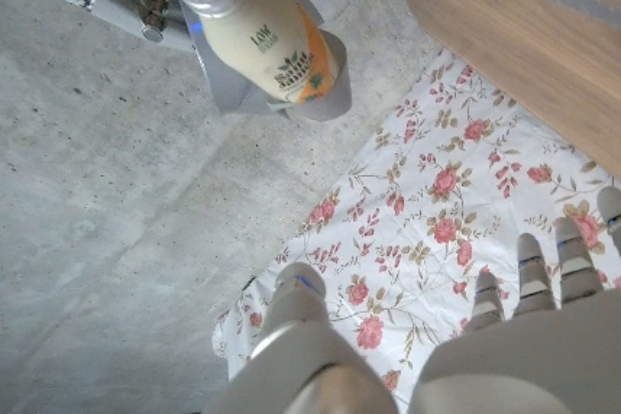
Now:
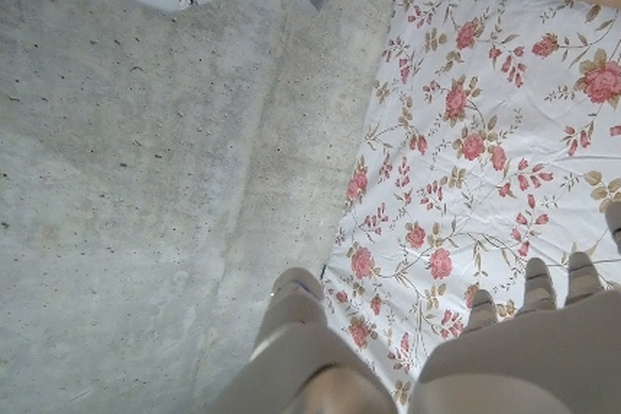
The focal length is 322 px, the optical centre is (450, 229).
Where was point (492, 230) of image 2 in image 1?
[434, 323]
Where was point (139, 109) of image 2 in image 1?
[125, 48]
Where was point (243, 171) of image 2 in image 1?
[210, 150]
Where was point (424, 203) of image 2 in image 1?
[379, 263]
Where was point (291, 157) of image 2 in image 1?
[268, 157]
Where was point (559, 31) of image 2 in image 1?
[555, 167]
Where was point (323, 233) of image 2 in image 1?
[268, 242]
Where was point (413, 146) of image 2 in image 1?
[390, 203]
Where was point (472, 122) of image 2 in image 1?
[453, 208]
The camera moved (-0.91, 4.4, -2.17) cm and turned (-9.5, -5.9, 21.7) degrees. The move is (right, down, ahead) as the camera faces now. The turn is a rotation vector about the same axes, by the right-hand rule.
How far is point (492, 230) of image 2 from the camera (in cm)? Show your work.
Match in image 1: (434, 323)
Lens distortion: small, but non-square pixels can throw off triangulation
Estimated depth ≈ 59.8 cm
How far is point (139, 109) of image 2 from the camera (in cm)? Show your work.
Match in image 1: (125, 48)
Lens distortion: small, but non-square pixels can throw off triangulation
Estimated depth ≈ 62.3 cm
